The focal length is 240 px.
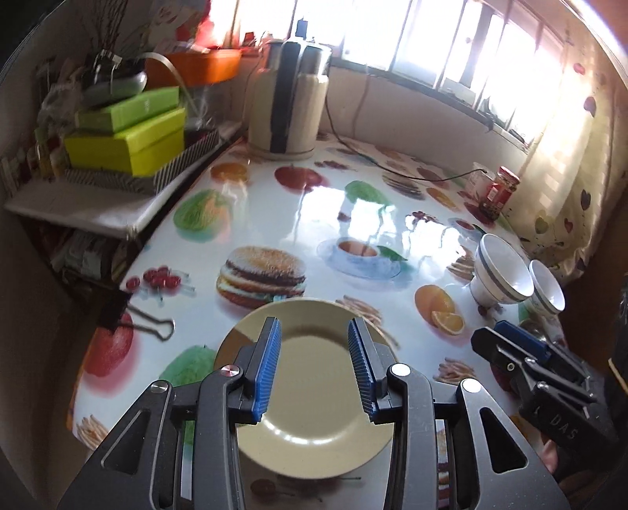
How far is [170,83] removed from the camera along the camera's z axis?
1.052 ft

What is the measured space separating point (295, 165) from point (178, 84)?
315 millimetres

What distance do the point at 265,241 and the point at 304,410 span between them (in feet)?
0.642

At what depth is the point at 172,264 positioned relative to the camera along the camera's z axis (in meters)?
0.240

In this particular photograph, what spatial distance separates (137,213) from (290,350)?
295 millimetres

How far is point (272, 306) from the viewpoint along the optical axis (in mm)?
197

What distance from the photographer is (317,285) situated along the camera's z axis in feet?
0.849

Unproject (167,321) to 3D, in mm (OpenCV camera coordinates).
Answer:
(-140, 57, 198)

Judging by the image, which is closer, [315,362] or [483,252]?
[315,362]

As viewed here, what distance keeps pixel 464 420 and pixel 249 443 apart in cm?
14.1

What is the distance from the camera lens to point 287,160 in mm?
436

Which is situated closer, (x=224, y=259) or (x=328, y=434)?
(x=328, y=434)

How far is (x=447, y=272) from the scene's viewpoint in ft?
1.034

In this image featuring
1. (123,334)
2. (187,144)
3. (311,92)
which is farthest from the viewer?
(187,144)

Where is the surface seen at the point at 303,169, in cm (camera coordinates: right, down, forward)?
(-1.6, -17.3, 42.3)

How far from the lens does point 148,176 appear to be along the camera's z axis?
285 mm

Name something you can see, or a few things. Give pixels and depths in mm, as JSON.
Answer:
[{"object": "black binder clip", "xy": [115, 309], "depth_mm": 187}, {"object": "fruit-print table", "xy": [353, 204], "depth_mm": 373}]

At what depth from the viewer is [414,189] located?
0.470 metres
